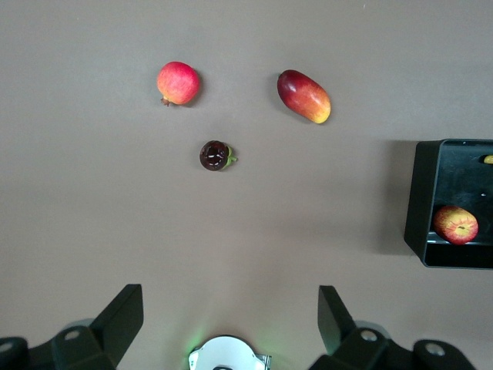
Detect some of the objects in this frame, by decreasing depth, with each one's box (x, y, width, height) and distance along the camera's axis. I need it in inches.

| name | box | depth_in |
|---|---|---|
| black plastic bin | [404, 139, 89, 130] | 24.5 |
| red apple | [433, 206, 45, 39] | 22.8 |
| red apple | [277, 69, 54, 55] | 21.9 |
| red apple | [156, 62, 44, 44] | 21.8 |

